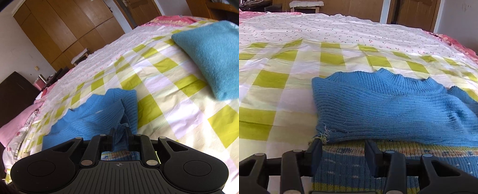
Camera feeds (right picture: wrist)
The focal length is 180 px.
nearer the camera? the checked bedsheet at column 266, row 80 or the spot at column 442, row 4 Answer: The checked bedsheet at column 266, row 80
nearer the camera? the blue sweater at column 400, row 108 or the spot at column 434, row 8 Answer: The blue sweater at column 400, row 108
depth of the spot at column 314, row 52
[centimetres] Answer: Around 40.0cm
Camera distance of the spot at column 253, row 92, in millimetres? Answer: Around 230mm
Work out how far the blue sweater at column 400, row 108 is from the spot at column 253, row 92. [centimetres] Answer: Around 21.9cm
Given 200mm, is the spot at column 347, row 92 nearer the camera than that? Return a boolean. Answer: False
